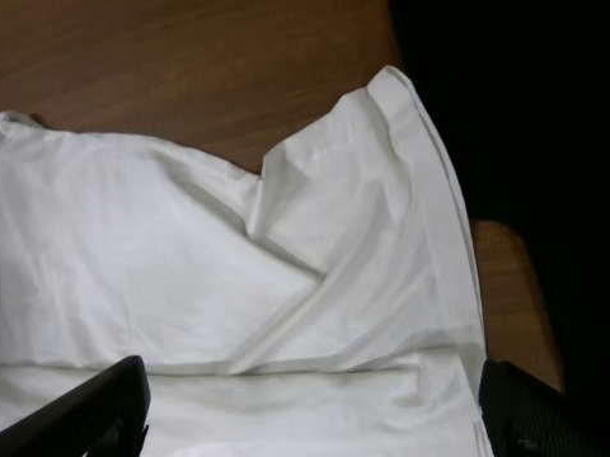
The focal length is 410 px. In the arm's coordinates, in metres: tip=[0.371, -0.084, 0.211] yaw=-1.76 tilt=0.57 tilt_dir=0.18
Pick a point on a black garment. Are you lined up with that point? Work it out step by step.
Black garment: pixel (576, 90)
Spot straight below the gripper: (390, 301)
Offset right in the image ≈ 0.130 m
Offset up in the image ≈ 0.147 m
Image right, in the arm's axes = (cos(yaw), sin(yaw)) = (cos(-1.76), sin(-1.76)) = (-0.188, -0.982)
Image up, in the arm's axes = (-sin(yaw), cos(yaw)) = (0.982, -0.188)
Move = offset right × image right + offset up × image up = 0.130 × (-0.188, -0.982) + 0.147 × (0.982, -0.188) = (0.120, -0.155) m
New position = tip + move = (0.371, -0.084) + (0.120, -0.155) = (0.491, -0.239) m
Distance to move = √(0.120² + (-0.155)²) = 0.196 m
Lined up (within 0.02 m)? 0.196 ≥ 0.02, so no
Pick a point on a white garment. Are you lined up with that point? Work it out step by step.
White garment: pixel (113, 248)
Spot straight below the gripper: (390, 301)
Offset right in the image ≈ -0.253 m
Offset up in the image ≈ 0.042 m
Image right, in the arm's axes = (cos(yaw), sin(yaw)) = (cos(-1.76), sin(-1.76)) = (-0.188, -0.982)
Image up, in the arm's axes = (-sin(yaw), cos(yaw)) = (0.982, -0.188)
Move = offset right × image right + offset up × image up = -0.253 × (-0.188, -0.982) + 0.042 × (0.982, -0.188) = (0.089, 0.241) m
New position = tip + move = (0.371, -0.084) + (0.089, 0.241) = (0.460, 0.157) m
Distance to move = √(0.089² + 0.241²) = 0.257 m
Lined up (within 0.02 m)? 0.257 ≥ 0.02, so no
